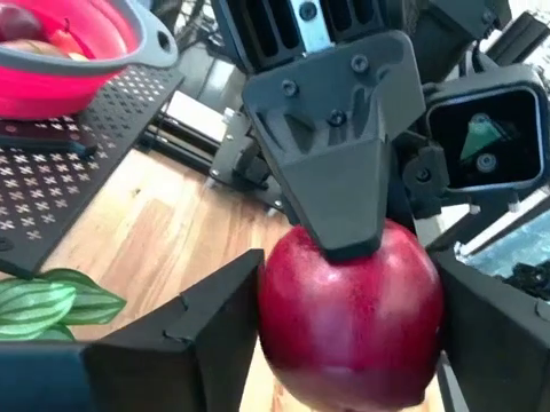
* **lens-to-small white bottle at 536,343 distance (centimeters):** Not visible.
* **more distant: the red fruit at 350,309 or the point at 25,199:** point at 25,199
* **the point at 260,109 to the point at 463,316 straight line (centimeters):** 9.0
